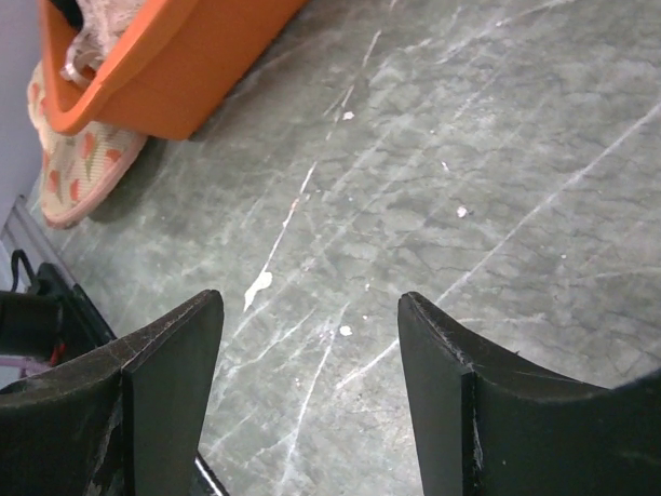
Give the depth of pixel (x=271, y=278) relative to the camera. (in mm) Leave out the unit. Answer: 323
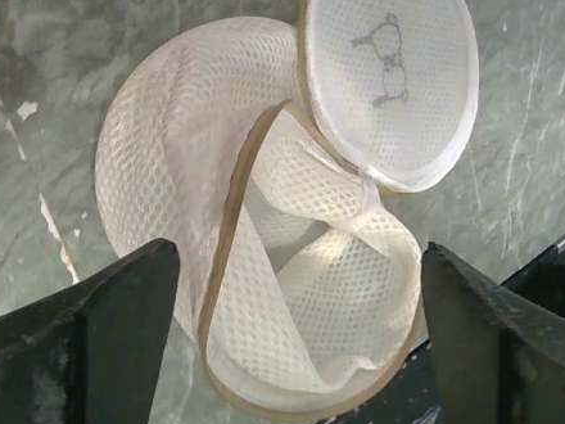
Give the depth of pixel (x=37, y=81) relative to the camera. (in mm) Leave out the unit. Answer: 245
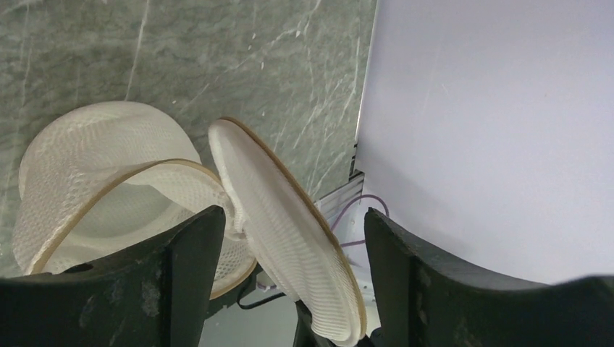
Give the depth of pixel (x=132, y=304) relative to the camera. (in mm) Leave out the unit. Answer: 70
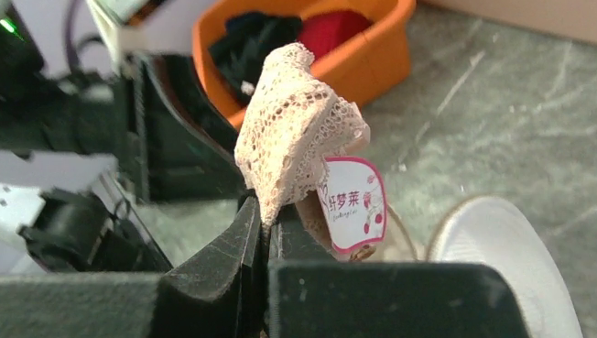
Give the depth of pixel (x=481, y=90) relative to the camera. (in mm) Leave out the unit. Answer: 434
